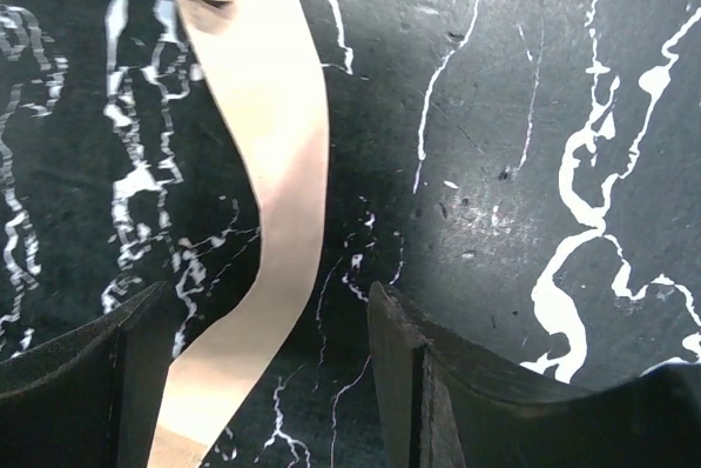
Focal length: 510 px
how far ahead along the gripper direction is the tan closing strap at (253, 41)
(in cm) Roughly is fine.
About 5 centimetres.
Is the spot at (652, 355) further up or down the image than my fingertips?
Down.
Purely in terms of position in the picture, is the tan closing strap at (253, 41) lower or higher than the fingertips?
Higher.
